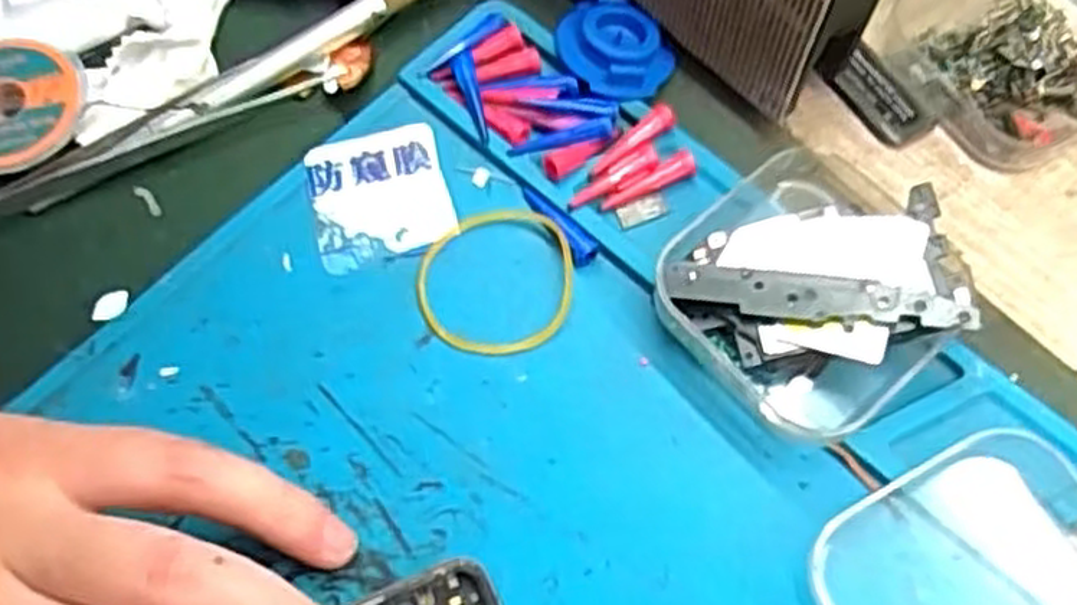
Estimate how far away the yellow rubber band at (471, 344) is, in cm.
26.5
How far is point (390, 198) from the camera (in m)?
0.27
